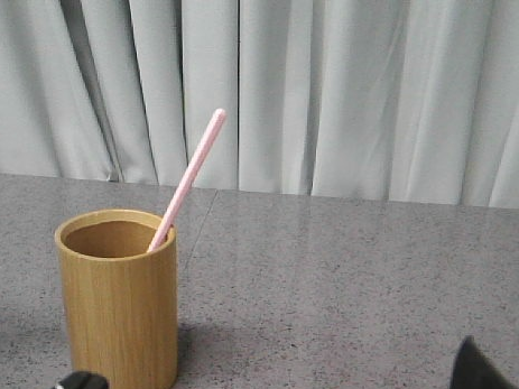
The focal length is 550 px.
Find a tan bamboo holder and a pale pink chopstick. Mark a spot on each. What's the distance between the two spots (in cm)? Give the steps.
Tan bamboo holder: pixel (119, 286), depth ≈ 36.7 cm
Pale pink chopstick: pixel (219, 117), depth ≈ 37.4 cm
Difference in the image plane ≈ 13.2 cm
Depth difference = 37.4 − 36.7 = 0.7 cm
Straight-line distance = √(difference in the image plane² + depth difference²) = √(13.2² + 0.7²) = 13.2 cm
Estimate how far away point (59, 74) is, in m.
0.761
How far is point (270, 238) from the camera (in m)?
0.685
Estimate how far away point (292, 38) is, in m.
0.728
